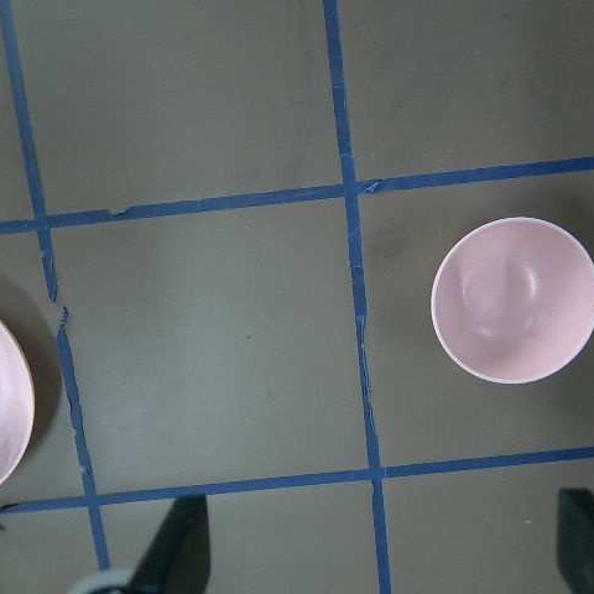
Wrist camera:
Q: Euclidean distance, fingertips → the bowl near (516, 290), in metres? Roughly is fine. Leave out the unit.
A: 0.32
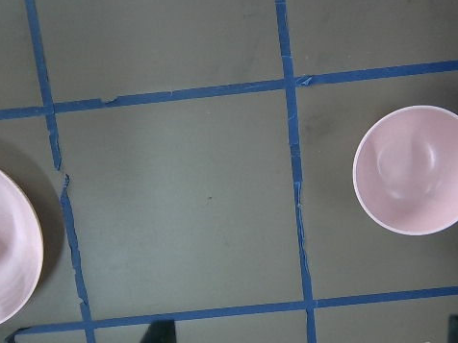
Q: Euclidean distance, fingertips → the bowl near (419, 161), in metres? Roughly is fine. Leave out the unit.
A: 0.32
